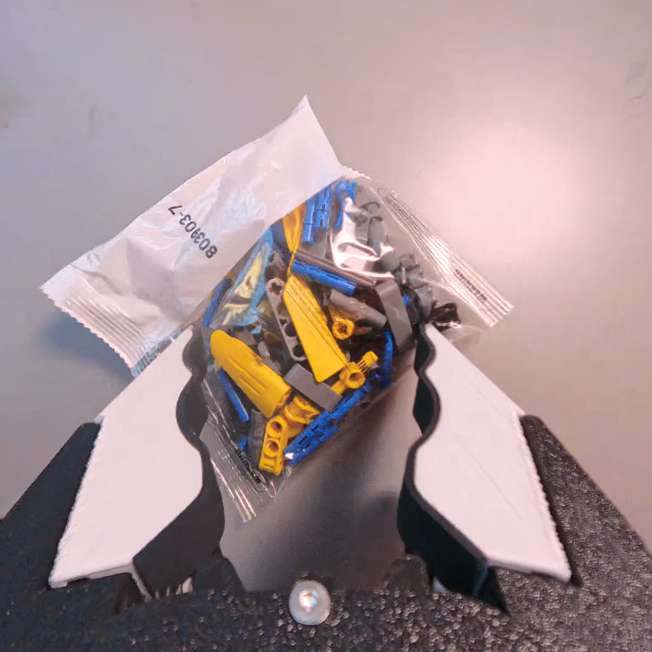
how far away is the spot at <646, 262> from the spot at <67, 353>
Use centimetres.
Answer: 25.5
From the camera's point of view, is the spot at <258, 387> more than 30 cm away? Answer yes or no.
Answer: no
Find the depth of the spot at <517, 395>. Use centimetres.
Answer: 15.8
For this photo, is the spot at <271, 488> or the spot at <403, 68> closer to the camera?
Answer: spot at <271, 488>
